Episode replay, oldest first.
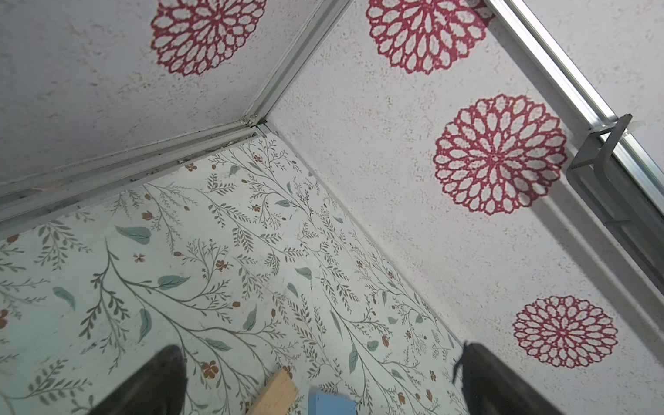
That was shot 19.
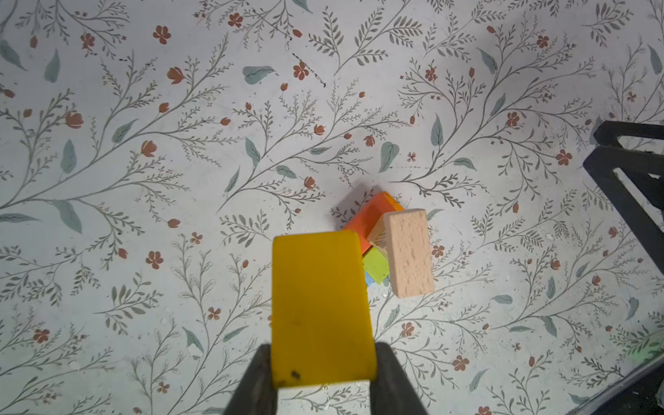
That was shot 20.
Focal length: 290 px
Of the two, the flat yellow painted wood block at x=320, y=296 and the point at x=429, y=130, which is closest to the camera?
The flat yellow painted wood block at x=320, y=296
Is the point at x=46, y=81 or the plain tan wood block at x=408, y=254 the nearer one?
The plain tan wood block at x=408, y=254
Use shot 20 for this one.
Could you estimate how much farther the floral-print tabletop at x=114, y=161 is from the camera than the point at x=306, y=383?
Roughly 20.8 cm
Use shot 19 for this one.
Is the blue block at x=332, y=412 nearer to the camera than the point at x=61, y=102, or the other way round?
The point at x=61, y=102
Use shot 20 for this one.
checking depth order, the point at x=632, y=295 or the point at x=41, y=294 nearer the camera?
The point at x=41, y=294
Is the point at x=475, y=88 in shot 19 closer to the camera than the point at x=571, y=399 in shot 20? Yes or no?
No
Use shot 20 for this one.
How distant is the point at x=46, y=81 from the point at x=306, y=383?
Roughly 37.1 cm
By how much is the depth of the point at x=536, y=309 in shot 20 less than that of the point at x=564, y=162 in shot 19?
15.1 cm
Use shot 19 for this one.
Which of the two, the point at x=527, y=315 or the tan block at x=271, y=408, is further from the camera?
The point at x=527, y=315
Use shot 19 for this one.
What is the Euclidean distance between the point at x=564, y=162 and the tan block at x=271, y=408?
Roughly 56.0 cm
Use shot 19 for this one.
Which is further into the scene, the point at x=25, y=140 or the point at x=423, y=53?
The point at x=423, y=53
